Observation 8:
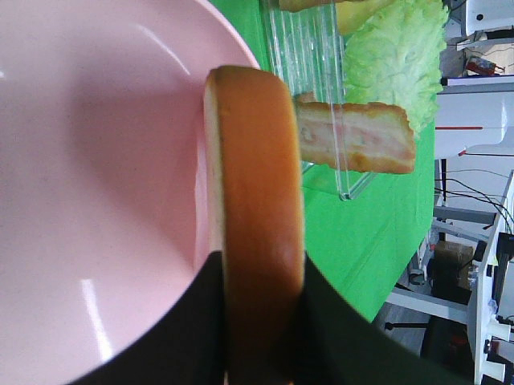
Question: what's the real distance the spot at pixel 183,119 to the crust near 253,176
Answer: 0.12 metres

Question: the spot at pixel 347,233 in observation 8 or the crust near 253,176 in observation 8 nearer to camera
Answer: The crust near 253,176 in observation 8

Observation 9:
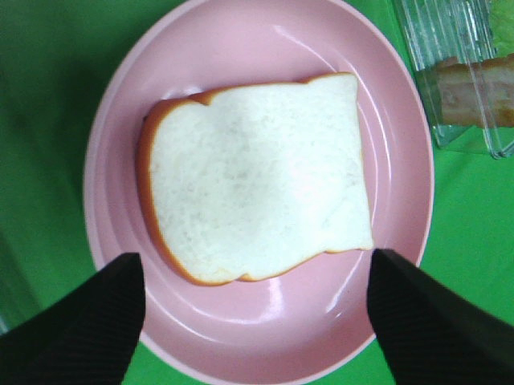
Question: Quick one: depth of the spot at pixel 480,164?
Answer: 0.34 metres

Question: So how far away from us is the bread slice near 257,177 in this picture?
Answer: 0.20 metres

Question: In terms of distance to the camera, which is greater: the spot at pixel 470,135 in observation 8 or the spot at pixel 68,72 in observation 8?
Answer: The spot at pixel 470,135 in observation 8

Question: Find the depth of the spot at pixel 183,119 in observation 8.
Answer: 0.20 metres

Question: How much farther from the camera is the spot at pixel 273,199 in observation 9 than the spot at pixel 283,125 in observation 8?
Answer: 0.11 metres

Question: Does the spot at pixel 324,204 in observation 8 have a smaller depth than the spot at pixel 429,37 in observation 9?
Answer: No

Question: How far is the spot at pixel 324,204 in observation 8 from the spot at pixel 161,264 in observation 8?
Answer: 0.18 metres

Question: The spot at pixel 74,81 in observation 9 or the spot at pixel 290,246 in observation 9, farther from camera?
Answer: The spot at pixel 290,246 in observation 9

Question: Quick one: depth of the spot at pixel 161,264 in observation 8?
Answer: 0.20 metres

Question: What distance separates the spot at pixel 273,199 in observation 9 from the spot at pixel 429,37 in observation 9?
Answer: 0.18 metres

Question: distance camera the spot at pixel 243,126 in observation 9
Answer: 0.20 metres

